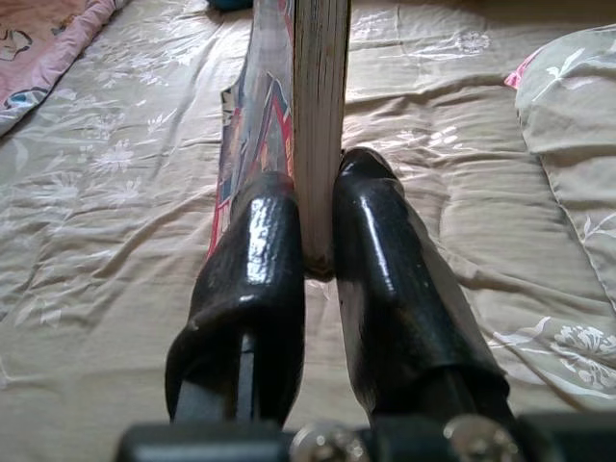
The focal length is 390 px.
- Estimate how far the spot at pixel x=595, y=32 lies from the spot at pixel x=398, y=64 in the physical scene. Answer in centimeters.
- Around 29.8 centimetres.
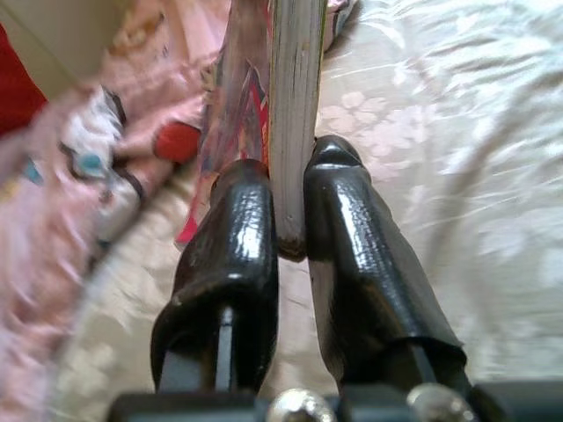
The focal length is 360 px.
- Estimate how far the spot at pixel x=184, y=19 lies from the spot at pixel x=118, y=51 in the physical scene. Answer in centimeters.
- Around 19.0 centimetres.
